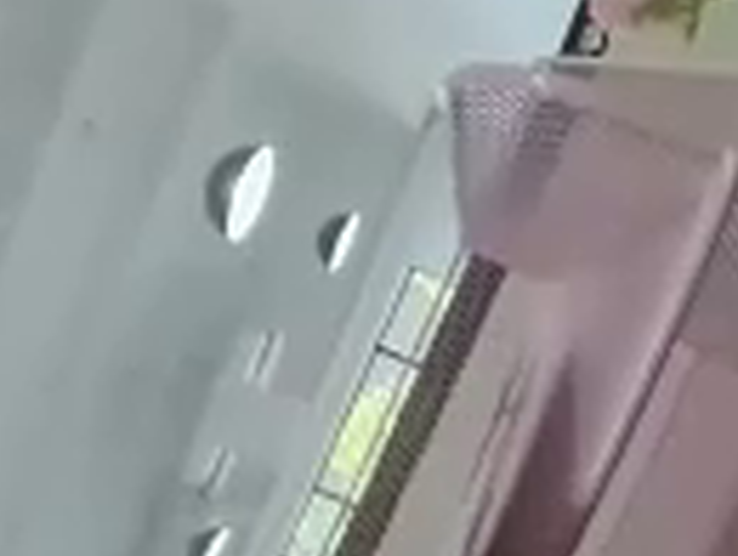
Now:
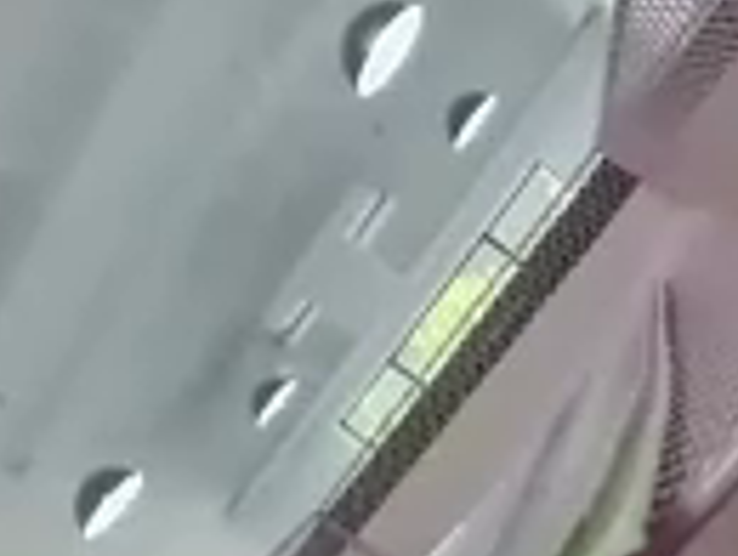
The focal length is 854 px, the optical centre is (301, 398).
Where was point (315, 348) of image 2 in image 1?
[238, 493]
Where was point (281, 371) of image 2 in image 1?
[210, 522]
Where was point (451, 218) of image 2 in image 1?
[341, 339]
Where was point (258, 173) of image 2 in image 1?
[148, 334]
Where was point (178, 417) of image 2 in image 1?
out of view
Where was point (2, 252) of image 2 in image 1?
out of view
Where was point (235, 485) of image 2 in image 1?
out of view
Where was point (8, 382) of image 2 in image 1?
out of view
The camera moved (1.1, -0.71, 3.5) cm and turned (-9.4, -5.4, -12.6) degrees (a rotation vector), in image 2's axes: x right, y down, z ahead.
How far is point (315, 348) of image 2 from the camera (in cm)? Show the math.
Match in image 1: (238, 493)
Lens distortion: small
Corrected for the turn = (238, 493) rotated by (9.4, 5.4, 12.6) degrees = (314, 346)
Parallax in y = 346 − 348 = -2 px, too small to triangulate
Depth ≈ 716.2 cm
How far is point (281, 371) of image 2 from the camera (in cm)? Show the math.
Match in image 1: (210, 522)
Lens distortion: small
Corrected for the turn = (210, 522) rotated by (9.4, 5.4, 12.6) degrees = (282, 368)
Parallax in y = 368 − 371 = -3 px, too small to triangulate
Depth ≈ 725.1 cm
